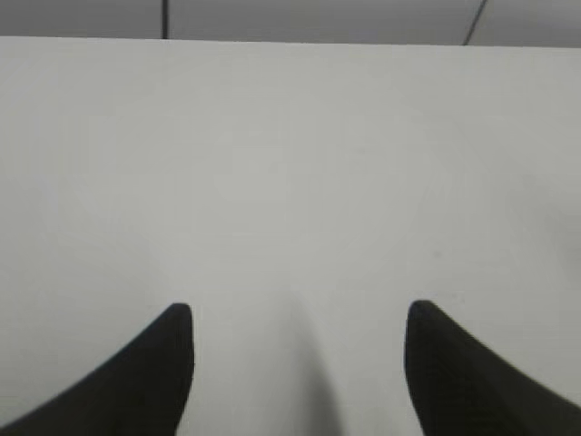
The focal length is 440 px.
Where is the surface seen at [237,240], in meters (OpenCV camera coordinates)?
(-0.029, 0.018, 0.233)

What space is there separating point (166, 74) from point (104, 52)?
56mm

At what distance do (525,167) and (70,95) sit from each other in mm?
315

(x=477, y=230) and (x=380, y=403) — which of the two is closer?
(x=380, y=403)

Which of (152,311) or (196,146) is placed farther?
(196,146)

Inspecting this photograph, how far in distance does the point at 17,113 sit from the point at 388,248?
24.4cm

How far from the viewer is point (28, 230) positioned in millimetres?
221

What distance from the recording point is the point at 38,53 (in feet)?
1.102

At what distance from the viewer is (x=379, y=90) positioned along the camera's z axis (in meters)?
0.365

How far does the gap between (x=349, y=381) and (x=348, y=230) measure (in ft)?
0.282

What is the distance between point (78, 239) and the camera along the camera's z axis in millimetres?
221

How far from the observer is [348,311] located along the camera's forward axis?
211 mm

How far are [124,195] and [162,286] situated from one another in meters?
0.066

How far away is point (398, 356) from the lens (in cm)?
19.8

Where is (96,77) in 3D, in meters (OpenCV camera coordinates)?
(-0.141, -0.092, 0.324)

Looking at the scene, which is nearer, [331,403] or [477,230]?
[331,403]

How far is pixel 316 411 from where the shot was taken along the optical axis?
17.7cm

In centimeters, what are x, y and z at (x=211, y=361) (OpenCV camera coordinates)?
(-3.4, 6.4, 18.5)

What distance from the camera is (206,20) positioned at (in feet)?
1.506

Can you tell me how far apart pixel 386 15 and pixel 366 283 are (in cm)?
37.9

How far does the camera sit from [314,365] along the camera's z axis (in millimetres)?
190
